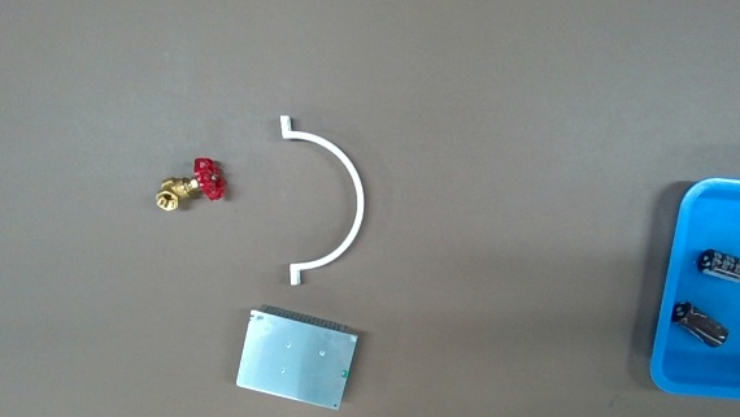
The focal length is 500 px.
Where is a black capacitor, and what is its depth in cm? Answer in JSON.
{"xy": [688, 317], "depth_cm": 60.2}
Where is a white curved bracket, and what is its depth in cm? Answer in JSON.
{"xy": [288, 133], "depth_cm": 58.1}
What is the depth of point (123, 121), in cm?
60.0
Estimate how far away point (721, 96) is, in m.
0.584
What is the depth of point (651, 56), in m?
0.578
